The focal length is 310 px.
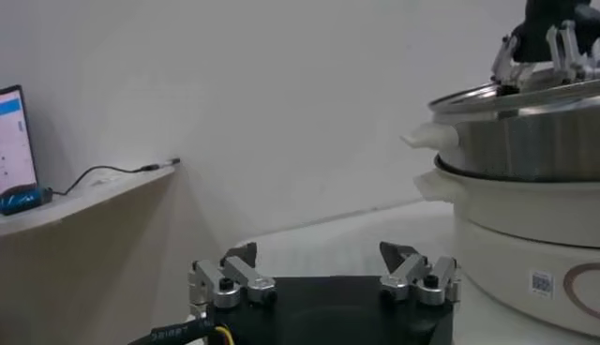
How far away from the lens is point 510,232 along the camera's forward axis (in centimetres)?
28.4

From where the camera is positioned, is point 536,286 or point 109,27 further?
point 109,27

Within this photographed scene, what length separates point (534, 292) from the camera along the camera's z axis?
275 mm

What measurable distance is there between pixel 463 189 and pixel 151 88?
0.653 m

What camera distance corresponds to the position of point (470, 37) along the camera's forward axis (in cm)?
59.9

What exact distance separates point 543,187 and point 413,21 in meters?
0.477

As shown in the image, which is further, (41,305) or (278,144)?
(41,305)

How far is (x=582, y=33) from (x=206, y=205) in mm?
687

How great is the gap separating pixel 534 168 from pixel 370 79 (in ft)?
1.421

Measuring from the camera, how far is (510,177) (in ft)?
0.868

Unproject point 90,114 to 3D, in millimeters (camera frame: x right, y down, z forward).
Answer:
(-492, -140, 706)

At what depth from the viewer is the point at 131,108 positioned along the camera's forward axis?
69.3cm

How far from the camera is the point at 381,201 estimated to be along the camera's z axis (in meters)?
0.687

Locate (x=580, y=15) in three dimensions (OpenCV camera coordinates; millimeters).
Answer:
(248, -142, 273)

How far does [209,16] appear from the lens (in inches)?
24.99

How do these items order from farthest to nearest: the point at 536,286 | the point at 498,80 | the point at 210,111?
the point at 210,111
the point at 498,80
the point at 536,286

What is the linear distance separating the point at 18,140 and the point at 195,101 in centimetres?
41.3

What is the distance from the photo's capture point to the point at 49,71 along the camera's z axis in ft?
2.277

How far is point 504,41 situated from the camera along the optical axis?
1.123 ft

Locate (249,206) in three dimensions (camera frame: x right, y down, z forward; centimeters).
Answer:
(-12.3, 7.3, 71.7)

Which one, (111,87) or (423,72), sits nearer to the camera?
(423,72)

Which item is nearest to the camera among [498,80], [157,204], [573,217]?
[573,217]

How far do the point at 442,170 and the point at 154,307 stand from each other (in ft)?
2.606
